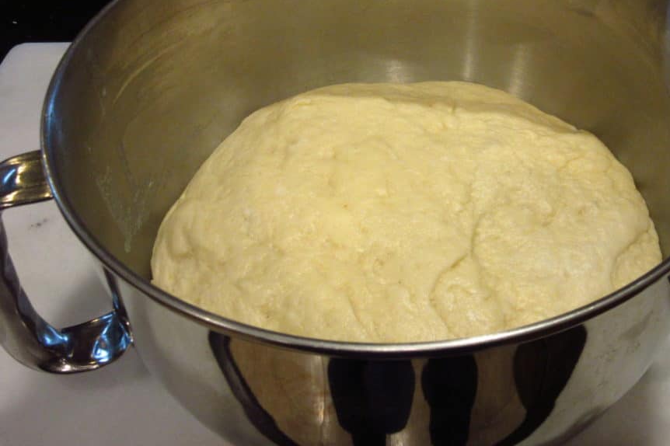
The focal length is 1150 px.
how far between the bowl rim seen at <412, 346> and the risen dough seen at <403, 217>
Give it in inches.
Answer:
Around 4.7in
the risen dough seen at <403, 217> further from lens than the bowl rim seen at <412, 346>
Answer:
Yes
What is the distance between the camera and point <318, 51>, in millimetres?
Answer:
Around 515mm
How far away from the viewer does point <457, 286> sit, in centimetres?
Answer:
Around 40.7cm
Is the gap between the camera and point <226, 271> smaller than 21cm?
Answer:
No
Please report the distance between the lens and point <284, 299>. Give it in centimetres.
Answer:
Around 40.7cm
